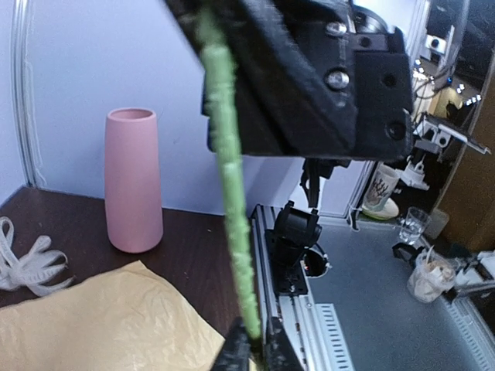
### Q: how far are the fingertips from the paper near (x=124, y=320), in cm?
34.9 centimeters

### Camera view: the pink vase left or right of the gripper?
Left

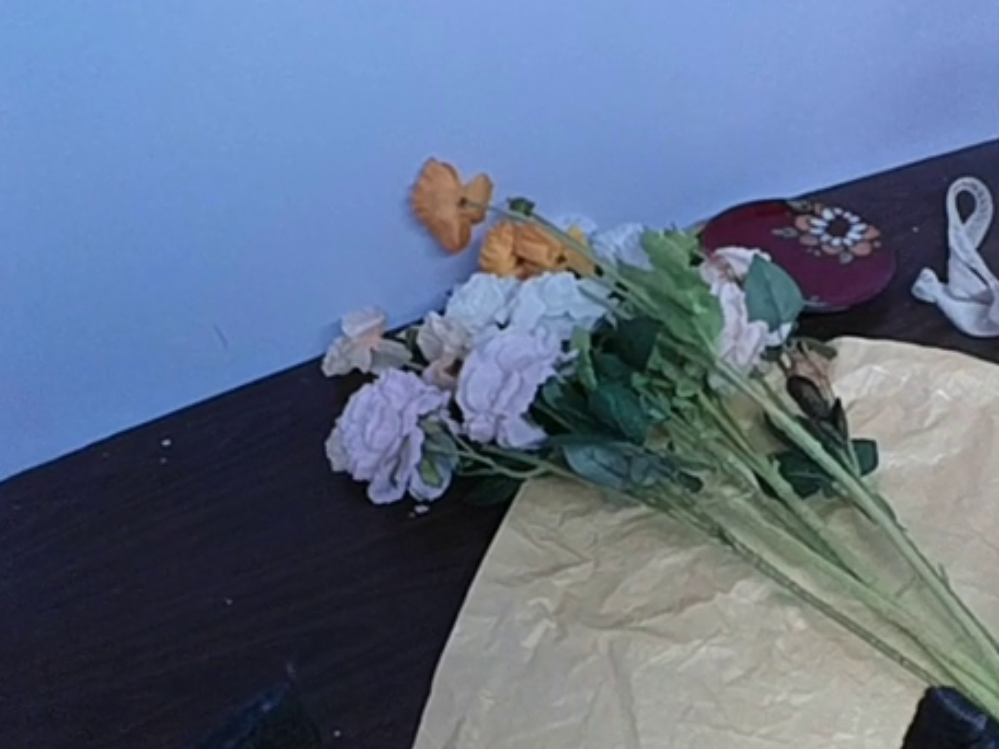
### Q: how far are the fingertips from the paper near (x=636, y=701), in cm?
24.9 centimeters

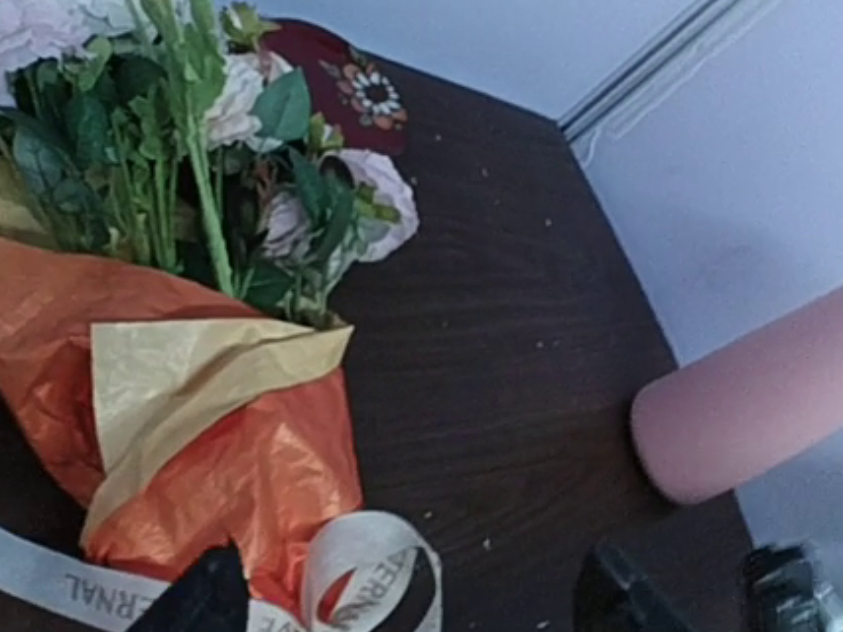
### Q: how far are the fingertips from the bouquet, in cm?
28.6 centimeters

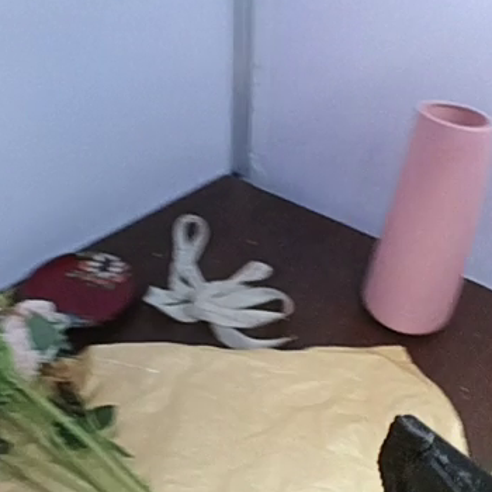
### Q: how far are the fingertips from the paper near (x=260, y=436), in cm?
38.2 centimeters

